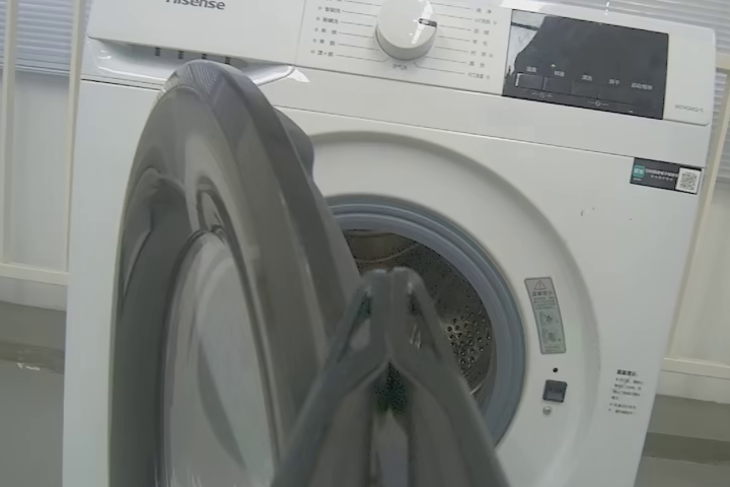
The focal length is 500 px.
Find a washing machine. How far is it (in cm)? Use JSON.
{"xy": [471, 147], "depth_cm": 45.8}
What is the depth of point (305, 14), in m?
0.457
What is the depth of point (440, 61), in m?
0.456
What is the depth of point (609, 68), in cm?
45.4
